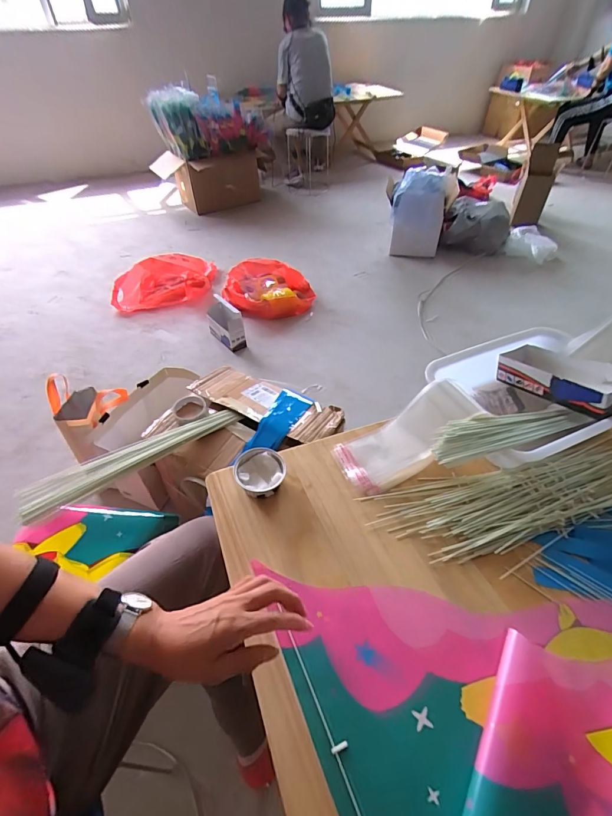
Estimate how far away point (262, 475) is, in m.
0.62
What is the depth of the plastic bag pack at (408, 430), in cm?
66.1
